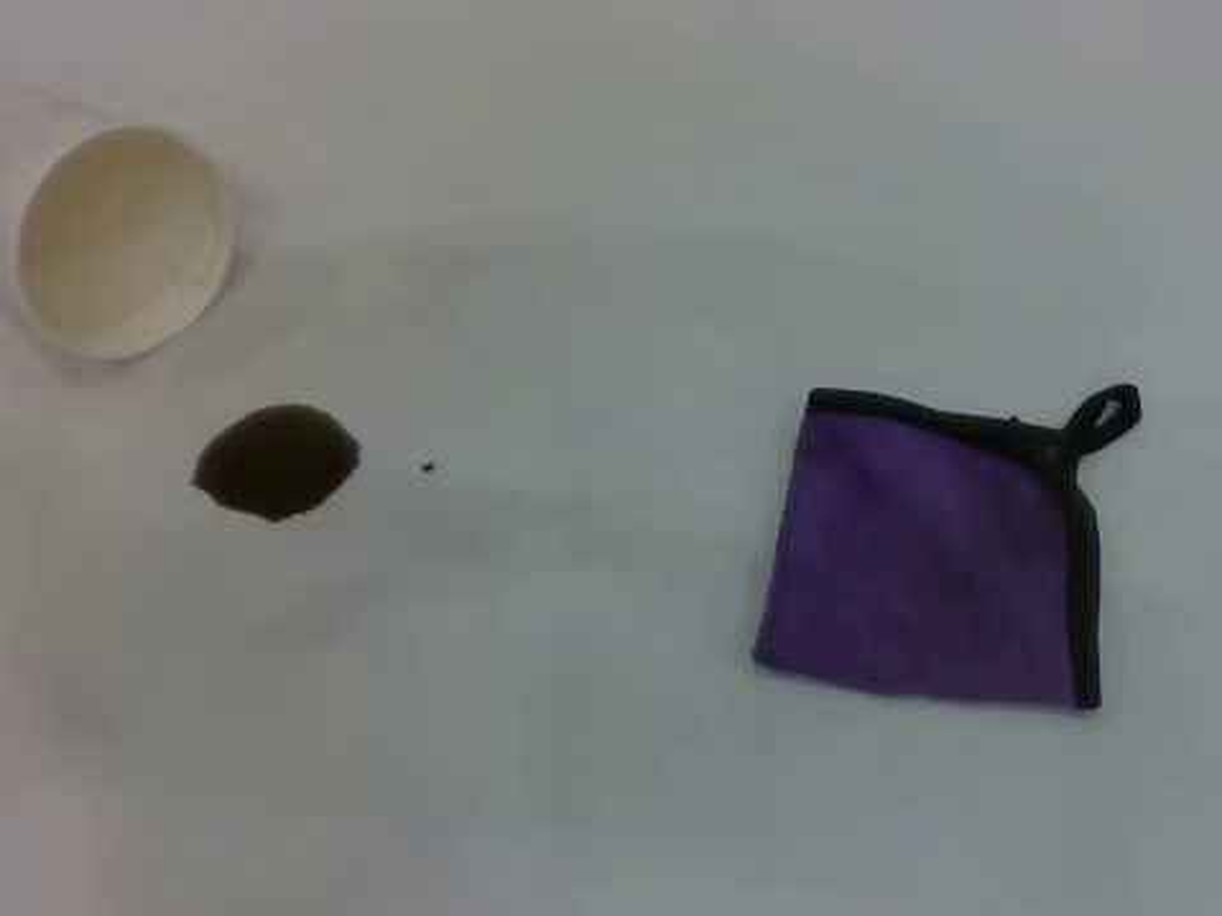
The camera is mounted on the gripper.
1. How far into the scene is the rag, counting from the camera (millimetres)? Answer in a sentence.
The distance between the lens and the rag is 550 millimeters.
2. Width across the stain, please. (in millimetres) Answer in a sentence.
In reality, the stain is 51 millimeters wide.
